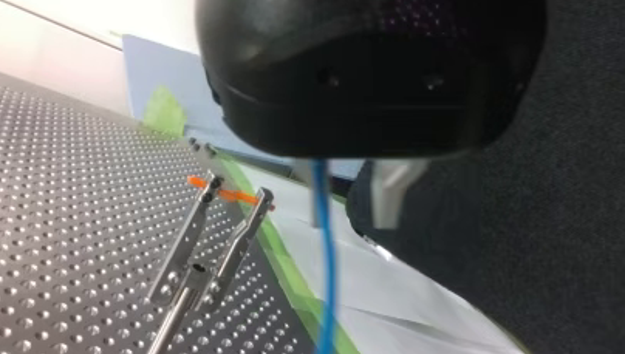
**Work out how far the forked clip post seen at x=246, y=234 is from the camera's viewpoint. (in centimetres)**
20.6 cm.

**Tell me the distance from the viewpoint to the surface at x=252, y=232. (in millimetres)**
206 mm.

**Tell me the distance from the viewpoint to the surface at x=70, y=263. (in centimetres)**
36.8 cm.

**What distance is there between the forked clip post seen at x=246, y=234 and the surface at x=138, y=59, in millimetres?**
1038 mm.

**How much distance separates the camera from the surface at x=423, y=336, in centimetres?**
56.8 cm.

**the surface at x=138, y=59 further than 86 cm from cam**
Yes.

